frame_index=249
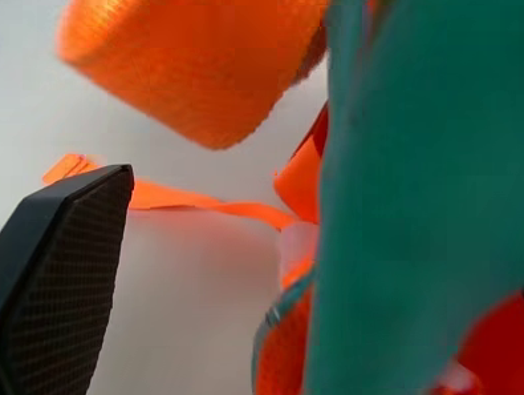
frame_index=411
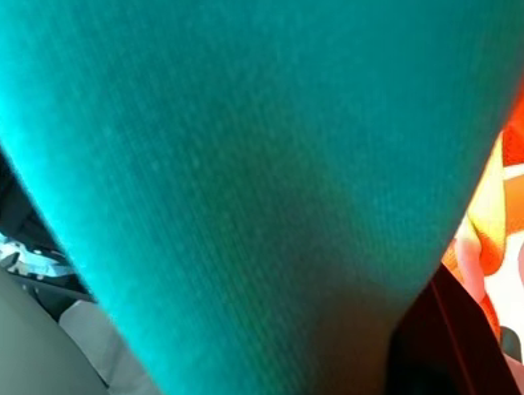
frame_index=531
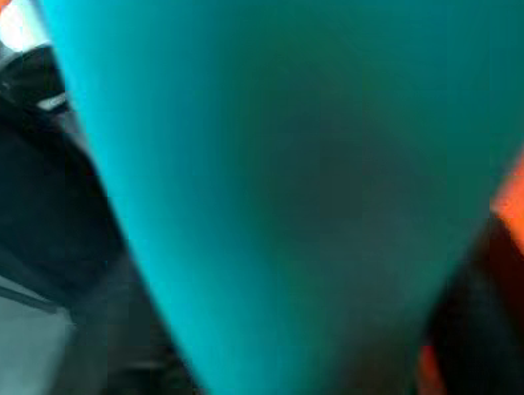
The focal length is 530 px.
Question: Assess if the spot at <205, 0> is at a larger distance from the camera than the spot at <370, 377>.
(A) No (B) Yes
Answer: A

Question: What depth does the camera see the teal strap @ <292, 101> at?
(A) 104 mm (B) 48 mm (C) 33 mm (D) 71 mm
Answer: B

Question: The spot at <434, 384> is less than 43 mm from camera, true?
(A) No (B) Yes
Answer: A

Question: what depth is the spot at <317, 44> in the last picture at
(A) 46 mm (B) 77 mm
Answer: A

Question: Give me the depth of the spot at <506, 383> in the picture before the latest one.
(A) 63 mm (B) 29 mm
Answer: A

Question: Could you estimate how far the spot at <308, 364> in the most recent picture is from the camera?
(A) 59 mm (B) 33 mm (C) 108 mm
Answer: A

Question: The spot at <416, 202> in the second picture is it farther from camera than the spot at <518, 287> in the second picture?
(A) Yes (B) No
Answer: B

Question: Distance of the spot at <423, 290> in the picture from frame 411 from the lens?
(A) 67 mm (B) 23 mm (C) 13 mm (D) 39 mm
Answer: A

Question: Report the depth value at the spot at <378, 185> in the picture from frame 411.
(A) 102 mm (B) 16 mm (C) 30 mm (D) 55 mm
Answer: D

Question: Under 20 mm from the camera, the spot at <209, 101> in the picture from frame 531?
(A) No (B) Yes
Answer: A

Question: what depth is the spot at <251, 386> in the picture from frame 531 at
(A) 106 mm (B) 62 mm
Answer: B

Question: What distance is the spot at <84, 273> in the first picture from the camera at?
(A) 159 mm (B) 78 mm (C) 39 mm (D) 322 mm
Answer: B

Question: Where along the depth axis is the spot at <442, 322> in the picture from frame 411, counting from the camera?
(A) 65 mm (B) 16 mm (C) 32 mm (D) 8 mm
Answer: A

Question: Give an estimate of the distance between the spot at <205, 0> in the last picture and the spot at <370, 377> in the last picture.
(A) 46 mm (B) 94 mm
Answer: A

